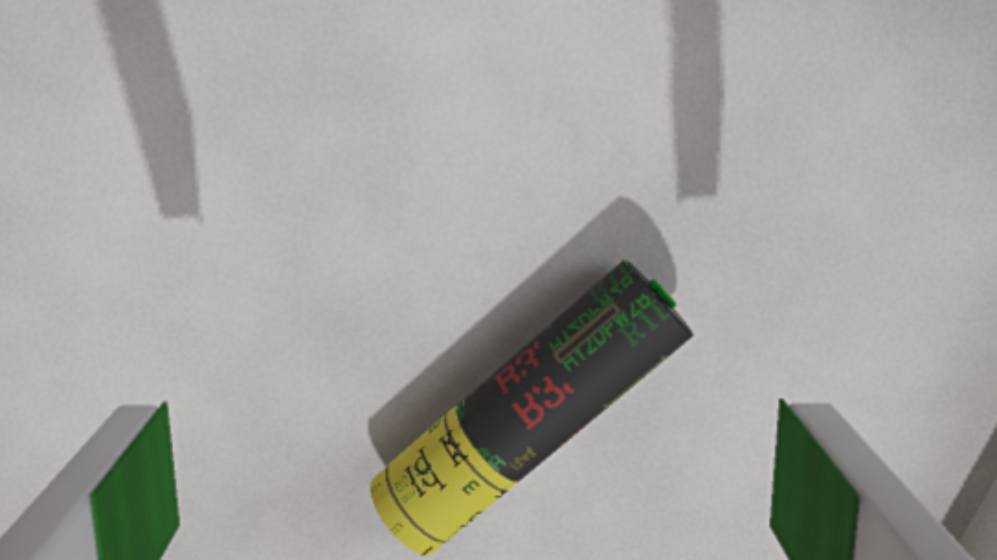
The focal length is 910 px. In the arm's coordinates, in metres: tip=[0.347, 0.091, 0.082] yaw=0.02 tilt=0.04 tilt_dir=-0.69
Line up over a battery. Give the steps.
Battery: at (529, 408)
Going straight down, the gripper lands at: (464, 342)
Error right in the picture ~ 0.011 m
Error up in the picture ~ -0.006 m
Picture right, in the arm's axes = (cos(yaw), sin(yaw)) = (cos(0.02), sin(0.02)) = (1.000, 0.020)
Picture up, in the arm's axes = (-sin(yaw), cos(yaw)) = (-0.020, 1.000)
Move = error right * picture right + error up * picture up = 0.011 * (1.000, 0.020) + (-0.006) * (-0.020, 1.000) = (0.011, -0.006) m
New position = tip + move = (0.347, 0.091) + (0.011, -0.006) = (0.358, 0.085) m
Distance to move = sqrt(0.011**2 + (-0.006)**2) = 0.013 m
Lined up before moving (within 0.02 m)? 0.013 < 0.02, so yes
